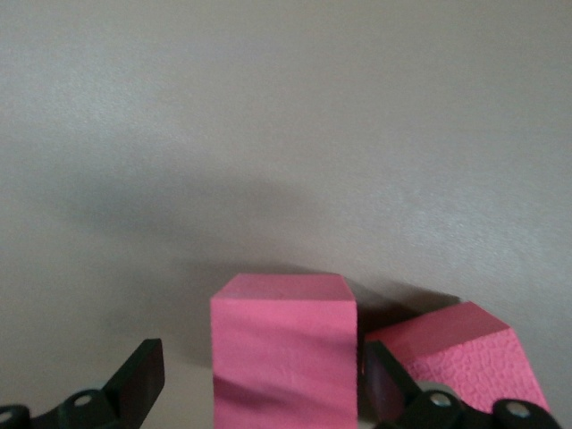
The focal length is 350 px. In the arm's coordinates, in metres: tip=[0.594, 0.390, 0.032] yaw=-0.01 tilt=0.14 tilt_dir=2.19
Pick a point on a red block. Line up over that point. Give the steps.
Red block: at (284, 353)
Going straight down, the gripper lands at: (265, 341)
Error right in the image ~ 0.011 m
Error up in the image ~ 0.006 m (as if seen from straight overhead; perspective puts the point's pixel below the landing spot)
Image right, in the arm's axes = (cos(yaw), sin(yaw)) = (cos(-0.01), sin(-0.01)) = (1.000, -0.010)
Image up, in the arm's axes = (-sin(yaw), cos(yaw)) = (0.010, 1.000)
Move = error right * image right + error up * image up = 0.011 * (1.000, -0.010) + 0.006 * (0.010, 1.000) = (0.011, 0.006) m
Target = tip + move = (0.594, 0.390) + (0.011, 0.006) = (0.605, 0.396) m
Length of the move = sqrt(0.011**2 + 0.006**2) = 0.013 m
Lined up before moving (within 0.02 m)? 0.013 < 0.02, so yes
